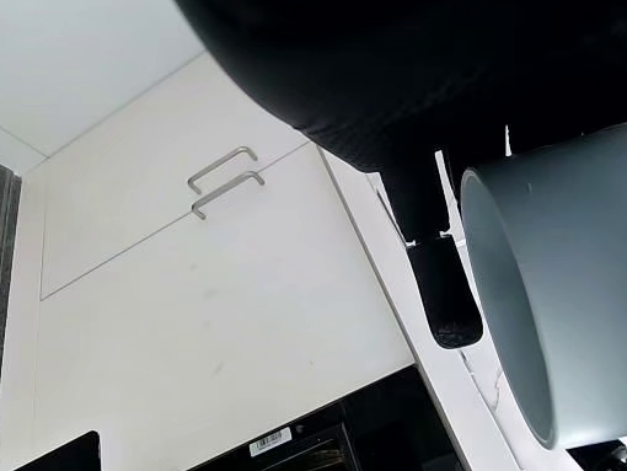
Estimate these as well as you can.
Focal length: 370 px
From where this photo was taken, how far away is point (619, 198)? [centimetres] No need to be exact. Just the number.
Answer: 6
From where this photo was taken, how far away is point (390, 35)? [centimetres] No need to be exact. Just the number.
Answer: 4
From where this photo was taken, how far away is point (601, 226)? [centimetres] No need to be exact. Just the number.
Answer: 6
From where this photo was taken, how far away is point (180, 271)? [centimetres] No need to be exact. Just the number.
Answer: 59
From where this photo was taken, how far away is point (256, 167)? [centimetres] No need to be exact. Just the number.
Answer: 62
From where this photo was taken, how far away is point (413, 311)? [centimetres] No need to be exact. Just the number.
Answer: 37
